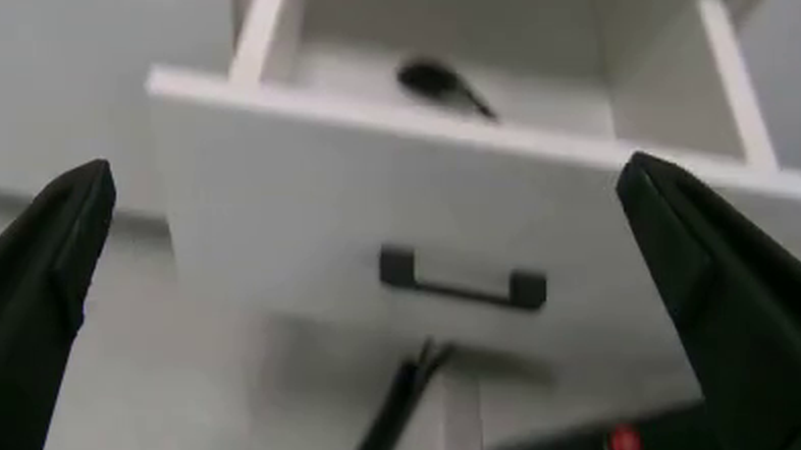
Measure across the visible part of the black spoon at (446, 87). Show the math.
Actual size ~ 8.7 cm
Edge pixels: (401, 65), (493, 110)
Apparent size = sqrt((493 - 401)**2 + (110 - 65)**2) = 102 px
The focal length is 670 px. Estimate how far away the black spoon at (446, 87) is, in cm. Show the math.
Distance from the camera = focal length * actual size / apparent size = 670 * 8.7 / 102 = 57.1 cm
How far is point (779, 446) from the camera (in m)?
0.085
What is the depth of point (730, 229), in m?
0.103
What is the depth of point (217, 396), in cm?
74.8
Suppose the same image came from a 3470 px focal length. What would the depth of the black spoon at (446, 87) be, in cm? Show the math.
Distance from the camera = focal length * actual size / apparent size = 3470 * 8.7 / 102 = 296.0 cm
